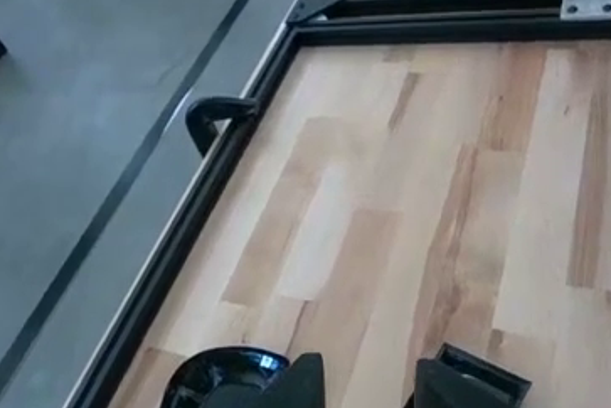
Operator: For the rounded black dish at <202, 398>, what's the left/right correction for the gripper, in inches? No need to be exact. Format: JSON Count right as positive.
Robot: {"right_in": -4}
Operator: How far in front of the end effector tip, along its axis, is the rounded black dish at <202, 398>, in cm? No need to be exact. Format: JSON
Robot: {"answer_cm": 24}
